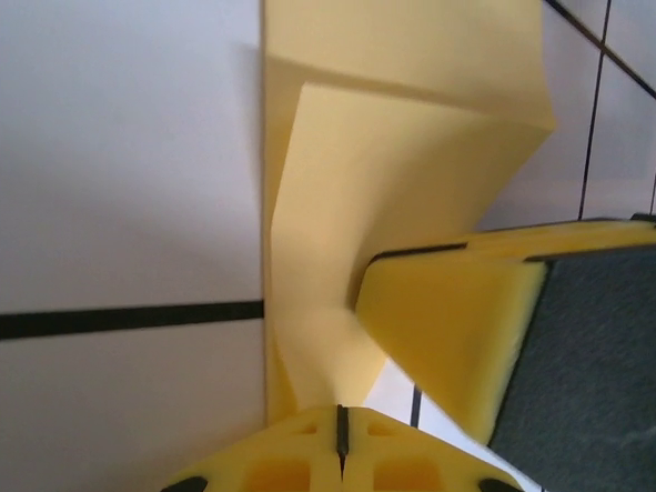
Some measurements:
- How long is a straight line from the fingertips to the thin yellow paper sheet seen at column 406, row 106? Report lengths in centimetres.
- 7.7 cm
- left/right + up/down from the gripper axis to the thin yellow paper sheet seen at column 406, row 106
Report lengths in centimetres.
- 1.6 cm right, 6.0 cm up
